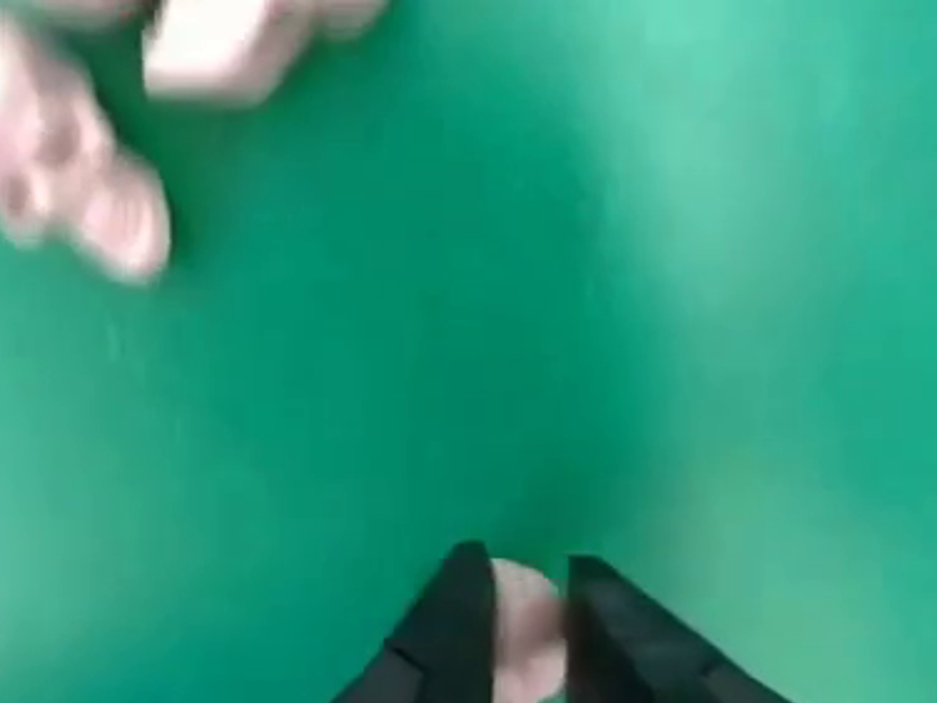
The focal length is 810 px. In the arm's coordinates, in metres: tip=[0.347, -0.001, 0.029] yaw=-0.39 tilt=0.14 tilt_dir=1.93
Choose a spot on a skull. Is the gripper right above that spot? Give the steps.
Skull: at (3, 133)
Going straight down, the gripper lands at: (530, 555)
Error right in the image: about -0.060 m
Error up in the image: about 0.057 m
Image right, in the arm's axes = (cos(yaw), sin(yaw)) = (cos(-0.39), sin(-0.39)) = (0.925, -0.380)
Image up, in the arm's axes = (-sin(yaw), cos(yaw)) = (0.380, 0.925)
Move = error right * image right + error up * image up = -0.060 * (0.925, -0.380) + 0.057 * (0.380, 0.925) = (-0.034, 0.076) m
Target = tip + move = (0.347, -0.001) + (-0.034, 0.076) = (0.313, 0.075) m
Length of the move = sqrt((-0.034)^2 + 0.076^2) = 0.083 m
Lined up (within 0.02 m)? 0.083 >= 0.02, so no
